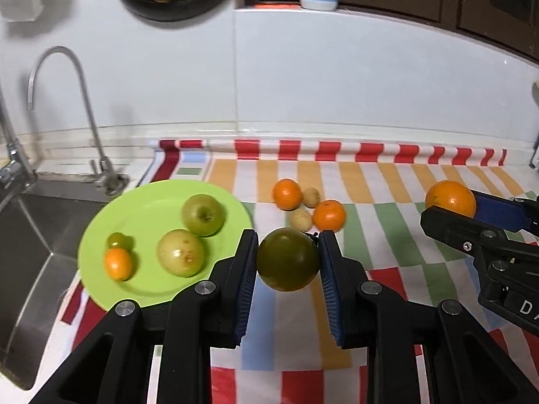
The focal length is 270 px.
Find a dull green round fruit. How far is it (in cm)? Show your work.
Location: (287, 255)
Edge pixels: (260, 244), (315, 276)
Apparent size = √((315 - 260)² + (276 - 244)²) = 64 px
True size ≈ 2.7 cm
Distance = focal length × true size / apparent size = 270 × 2.7 / 64 = 11.4 cm
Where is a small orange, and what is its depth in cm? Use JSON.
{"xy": [447, 194], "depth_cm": 14.2}
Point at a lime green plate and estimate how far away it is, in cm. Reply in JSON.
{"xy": [145, 212], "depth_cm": 33.3}
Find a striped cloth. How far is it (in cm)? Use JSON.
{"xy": [287, 384], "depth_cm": 17.3}
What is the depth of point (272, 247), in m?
0.11
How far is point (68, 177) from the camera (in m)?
0.41
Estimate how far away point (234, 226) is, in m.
0.31
